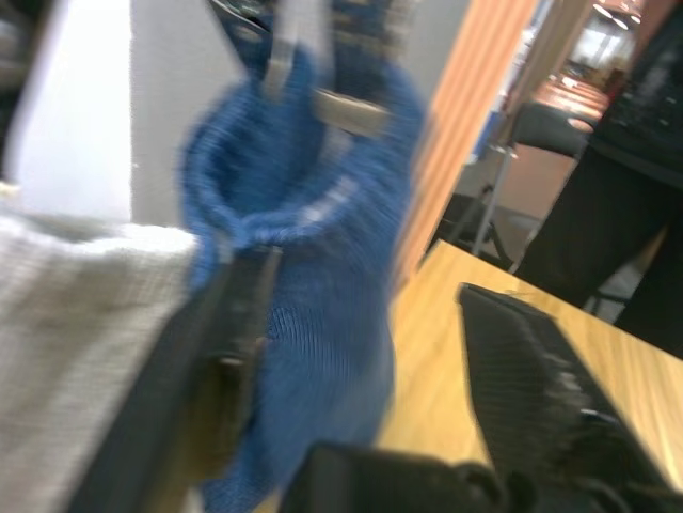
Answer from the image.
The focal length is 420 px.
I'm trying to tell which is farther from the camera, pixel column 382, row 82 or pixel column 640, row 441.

It's pixel column 382, row 82.

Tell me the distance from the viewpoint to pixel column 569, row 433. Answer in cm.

About 6.2 cm from the camera.

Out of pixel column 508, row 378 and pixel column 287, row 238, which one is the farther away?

Pixel column 287, row 238 is further away.

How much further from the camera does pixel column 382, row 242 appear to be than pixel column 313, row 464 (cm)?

Pixel column 382, row 242 is 6.2 cm farther back.

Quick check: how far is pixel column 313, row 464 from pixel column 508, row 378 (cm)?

approx 4.3 cm

